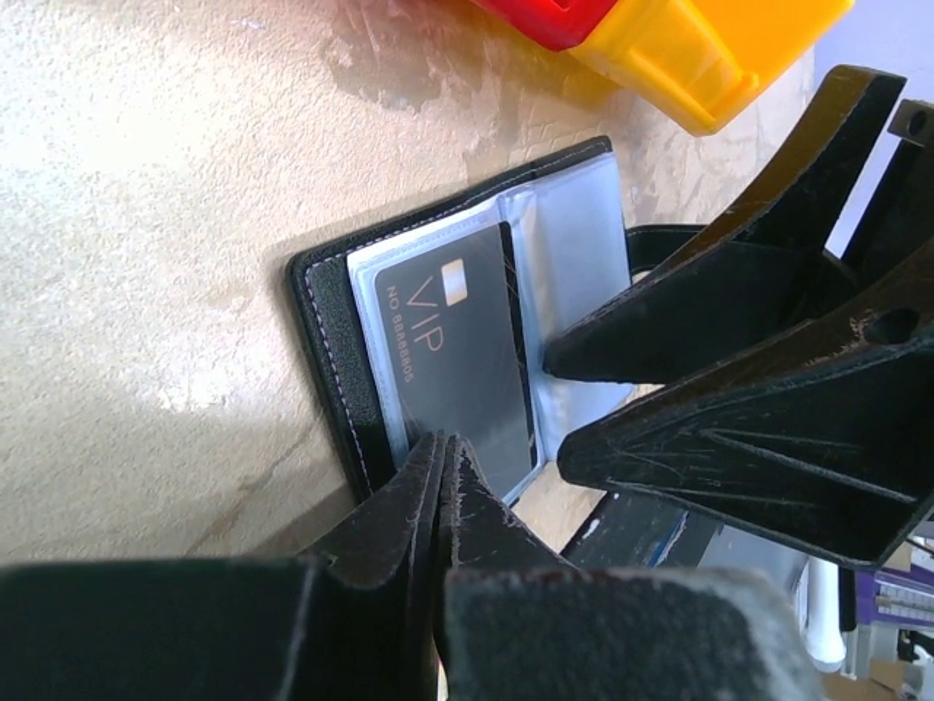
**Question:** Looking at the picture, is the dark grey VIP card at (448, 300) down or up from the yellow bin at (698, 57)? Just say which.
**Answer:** down

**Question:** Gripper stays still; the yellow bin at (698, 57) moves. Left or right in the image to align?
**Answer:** left

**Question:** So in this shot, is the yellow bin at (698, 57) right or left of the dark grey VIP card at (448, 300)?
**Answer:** right

